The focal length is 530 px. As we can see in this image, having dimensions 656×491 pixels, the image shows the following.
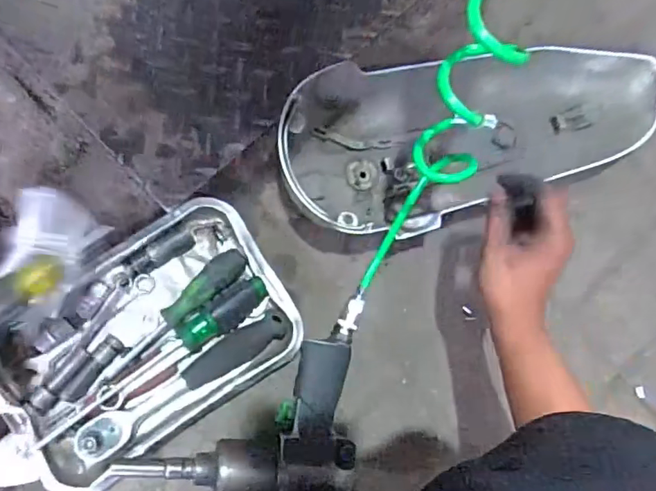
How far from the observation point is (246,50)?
618 millimetres

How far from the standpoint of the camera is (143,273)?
55.8 centimetres

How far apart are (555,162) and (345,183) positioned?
27.5cm

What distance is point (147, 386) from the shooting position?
0.54 meters

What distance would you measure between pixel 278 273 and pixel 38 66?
345mm

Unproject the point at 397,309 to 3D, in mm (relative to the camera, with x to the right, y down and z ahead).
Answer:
(84, 79, 647)

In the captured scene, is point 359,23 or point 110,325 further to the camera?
point 359,23

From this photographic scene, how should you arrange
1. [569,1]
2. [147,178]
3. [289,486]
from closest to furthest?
[289,486], [147,178], [569,1]

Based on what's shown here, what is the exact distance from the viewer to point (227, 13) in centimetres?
62.0

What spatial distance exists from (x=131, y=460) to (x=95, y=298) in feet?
0.57

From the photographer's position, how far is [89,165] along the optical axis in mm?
569

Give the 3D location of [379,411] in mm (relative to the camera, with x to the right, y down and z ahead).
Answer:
(61, 198, 624)

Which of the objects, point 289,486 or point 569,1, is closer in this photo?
point 289,486

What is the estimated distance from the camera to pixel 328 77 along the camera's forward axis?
0.59 m

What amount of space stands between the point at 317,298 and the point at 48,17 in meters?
0.42

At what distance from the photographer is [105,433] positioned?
516mm

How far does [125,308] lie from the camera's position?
1.812 feet

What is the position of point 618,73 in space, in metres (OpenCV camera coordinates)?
(0.351, -0.208, 0.687)

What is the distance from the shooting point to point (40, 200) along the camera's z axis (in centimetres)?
42.3

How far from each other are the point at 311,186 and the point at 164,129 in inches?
6.83

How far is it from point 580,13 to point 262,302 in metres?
0.53

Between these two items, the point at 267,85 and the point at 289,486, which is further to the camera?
the point at 267,85

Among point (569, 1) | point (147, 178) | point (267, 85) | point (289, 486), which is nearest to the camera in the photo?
point (289, 486)
